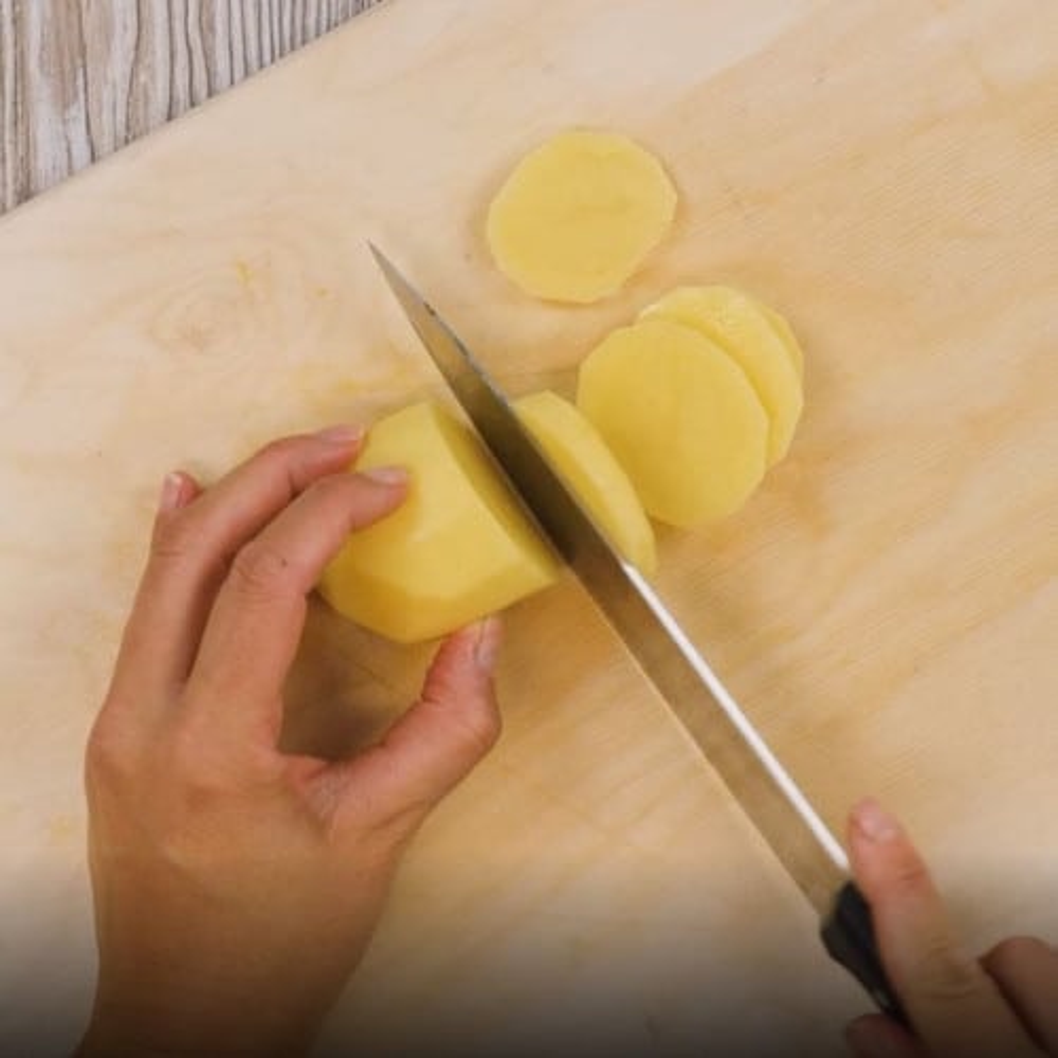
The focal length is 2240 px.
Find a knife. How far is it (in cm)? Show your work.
Location: (663, 657)
Edge pixels: (371, 244), (904, 1018)
Span in the image = sqrt((904 - 371)^2 + (1018 - 244)^2) = 940 px
Real span: about 25.8 cm
Depth = focal length * real span / span in the image = 2240 * 25.8 / 940 = 61.5 cm
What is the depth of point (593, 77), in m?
0.687
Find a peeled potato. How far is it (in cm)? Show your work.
Location: (436, 536)
Edge pixels: (417, 640), (458, 420)
Span in the image = sqrt((458 - 417)^2 + (640 - 420)^2) = 224 px
Real span: about 6.1 cm
Depth = focal length * real span / span in the image = 2240 * 6.1 / 224 = 61.0 cm
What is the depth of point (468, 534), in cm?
60.6
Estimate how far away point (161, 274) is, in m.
0.675
